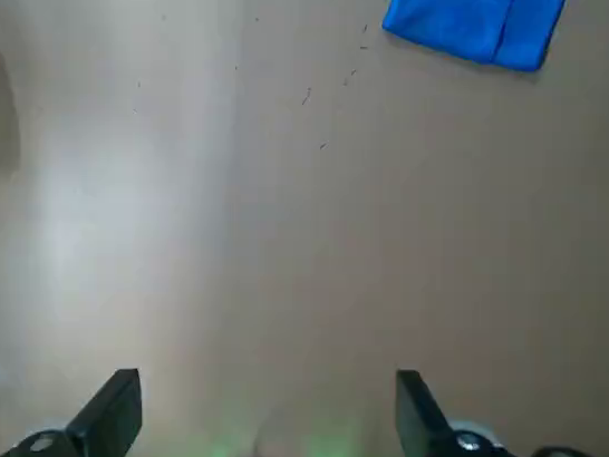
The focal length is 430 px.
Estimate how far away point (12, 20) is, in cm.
48.0
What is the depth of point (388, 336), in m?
0.579
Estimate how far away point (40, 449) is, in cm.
9.3
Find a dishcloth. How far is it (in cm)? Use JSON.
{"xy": [483, 3], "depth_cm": 44.0}
